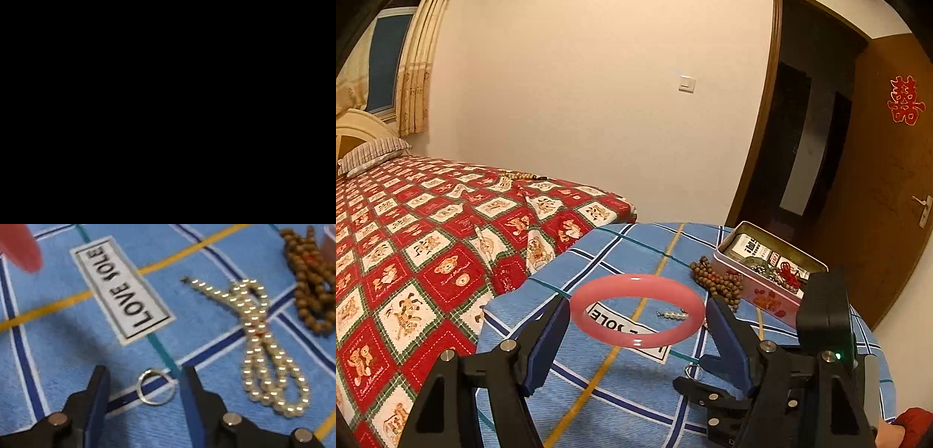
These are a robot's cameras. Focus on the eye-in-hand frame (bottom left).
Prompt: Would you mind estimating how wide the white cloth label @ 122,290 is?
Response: 3.6 centimeters

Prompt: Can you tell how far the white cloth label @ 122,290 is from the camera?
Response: 16.6 centimeters

